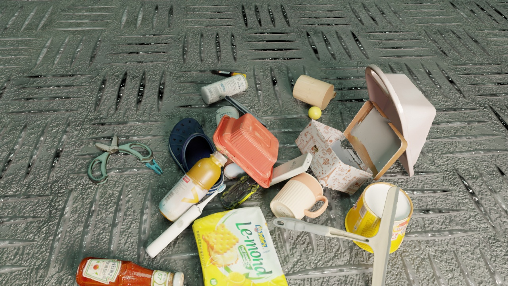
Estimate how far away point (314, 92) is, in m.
1.122
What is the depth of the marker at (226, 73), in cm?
125.4
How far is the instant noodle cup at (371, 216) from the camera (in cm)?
82.3
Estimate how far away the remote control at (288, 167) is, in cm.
90.1
